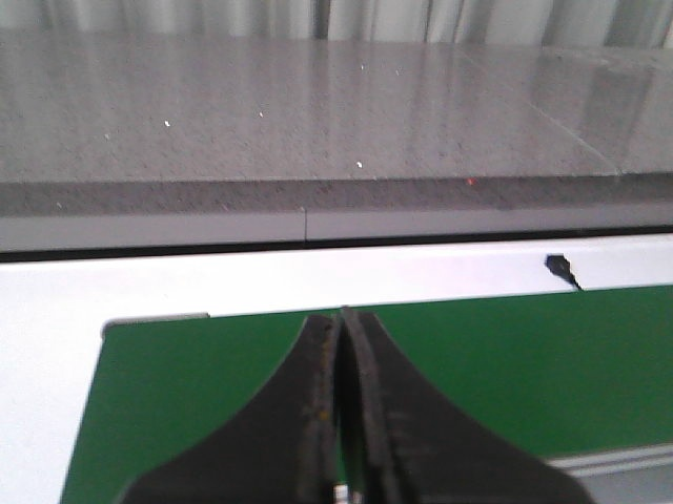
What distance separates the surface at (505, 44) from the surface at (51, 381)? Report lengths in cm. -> 111.5 centimetres
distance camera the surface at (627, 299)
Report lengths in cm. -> 46.3 centimetres
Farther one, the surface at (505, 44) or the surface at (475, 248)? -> The surface at (505, 44)
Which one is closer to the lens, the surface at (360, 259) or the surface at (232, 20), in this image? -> The surface at (360, 259)
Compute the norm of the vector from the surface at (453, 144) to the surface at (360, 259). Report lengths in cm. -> 20.1 centimetres
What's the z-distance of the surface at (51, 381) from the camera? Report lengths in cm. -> 43.4 centimetres
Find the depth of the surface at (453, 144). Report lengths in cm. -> 67.2 centimetres
